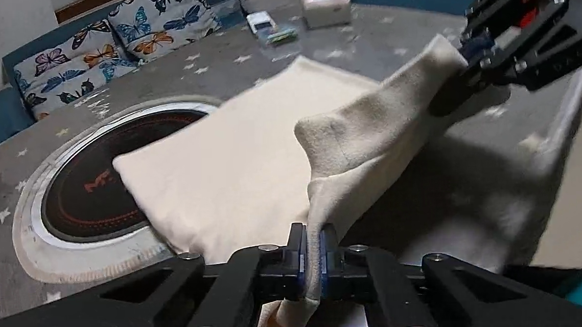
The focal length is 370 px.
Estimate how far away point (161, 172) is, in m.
0.334
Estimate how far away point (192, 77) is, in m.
0.545
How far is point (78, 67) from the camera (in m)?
1.571
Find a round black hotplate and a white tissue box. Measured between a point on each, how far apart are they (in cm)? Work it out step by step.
Round black hotplate: at (88, 205), depth ~ 31.8 cm
White tissue box: at (324, 10), depth ~ 64.5 cm
Difference across the image ~ 39.9 cm
Depth difference = 64.5 - 31.8 = 32.7 cm
Total distance = sqrt(difference across the image**2 + depth difference**2) = sqrt(39.9**2 + 32.7**2) = 51.6 cm
